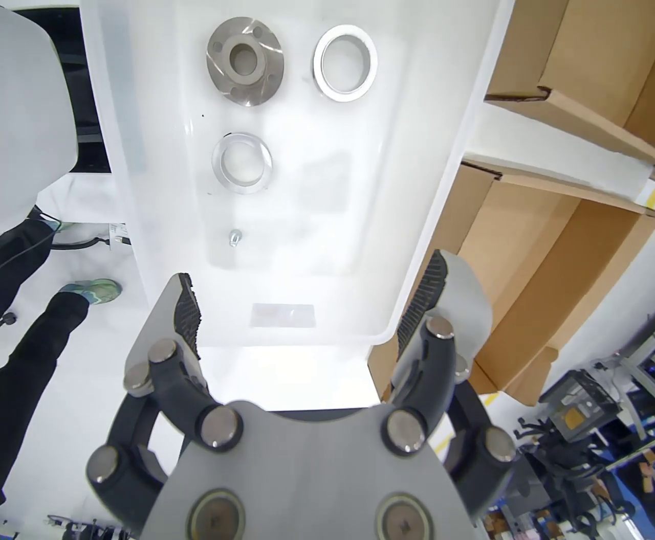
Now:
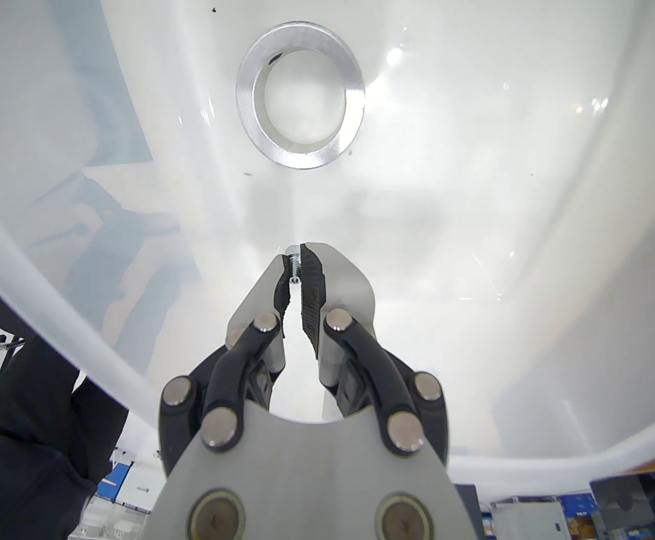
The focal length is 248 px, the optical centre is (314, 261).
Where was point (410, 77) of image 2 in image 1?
[293, 159]
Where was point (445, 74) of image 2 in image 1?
[308, 160]
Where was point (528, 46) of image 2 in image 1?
[341, 152]
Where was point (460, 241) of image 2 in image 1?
[325, 237]
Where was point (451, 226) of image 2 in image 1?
[319, 228]
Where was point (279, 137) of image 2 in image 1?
[231, 177]
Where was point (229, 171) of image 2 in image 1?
[199, 191]
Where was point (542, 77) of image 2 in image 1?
[348, 165]
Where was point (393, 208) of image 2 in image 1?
[289, 217]
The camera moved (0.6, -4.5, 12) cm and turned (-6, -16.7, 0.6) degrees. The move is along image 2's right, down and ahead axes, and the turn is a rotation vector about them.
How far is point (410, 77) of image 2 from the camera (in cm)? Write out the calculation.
Same point in image 1: (293, 159)
Lens distortion: too large to triangulate
Depth by eye ≈ 9.5 cm
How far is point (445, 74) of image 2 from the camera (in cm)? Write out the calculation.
Same point in image 1: (308, 160)
Lens distortion: too large to triangulate
Depth by eye ≈ 9.2 cm
